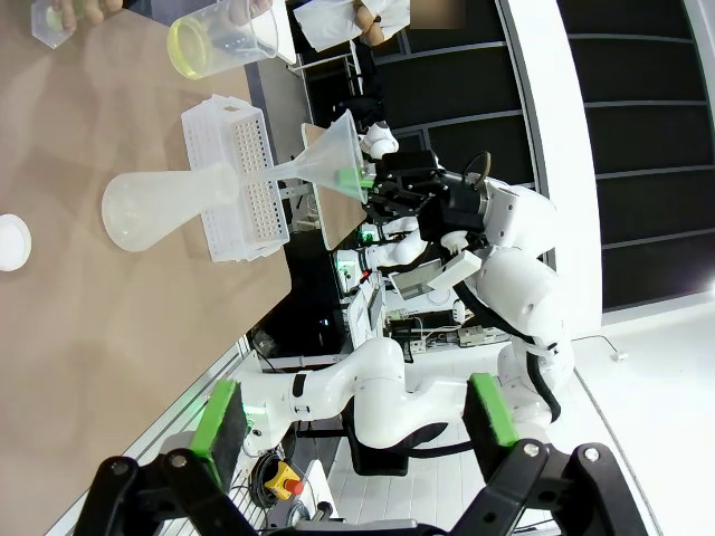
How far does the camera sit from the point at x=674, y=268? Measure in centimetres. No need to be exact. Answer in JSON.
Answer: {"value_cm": 432}
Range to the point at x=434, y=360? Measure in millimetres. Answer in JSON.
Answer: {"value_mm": 4731}
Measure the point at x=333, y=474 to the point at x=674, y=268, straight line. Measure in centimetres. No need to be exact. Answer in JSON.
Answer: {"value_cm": 502}
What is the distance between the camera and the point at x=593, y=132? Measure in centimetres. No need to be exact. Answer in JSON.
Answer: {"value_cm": 410}
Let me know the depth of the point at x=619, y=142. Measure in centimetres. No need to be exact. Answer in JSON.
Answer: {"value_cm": 406}
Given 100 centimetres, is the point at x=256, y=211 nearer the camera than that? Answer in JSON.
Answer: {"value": true}
